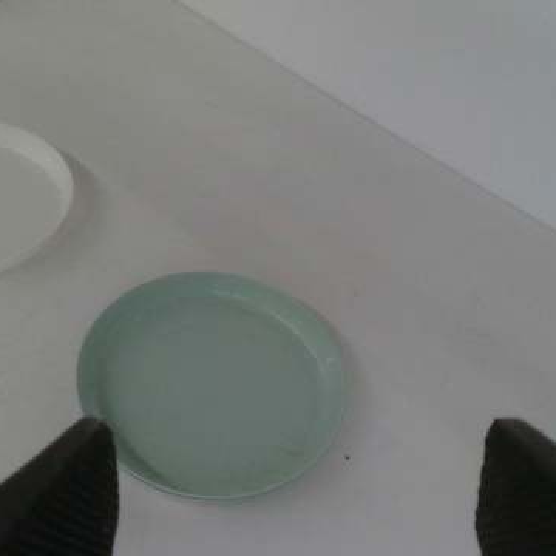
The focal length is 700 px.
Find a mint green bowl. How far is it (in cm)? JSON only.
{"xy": [213, 379], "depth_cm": 50.2}
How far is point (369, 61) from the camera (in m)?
0.709
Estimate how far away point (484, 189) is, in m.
0.690
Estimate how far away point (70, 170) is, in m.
0.607
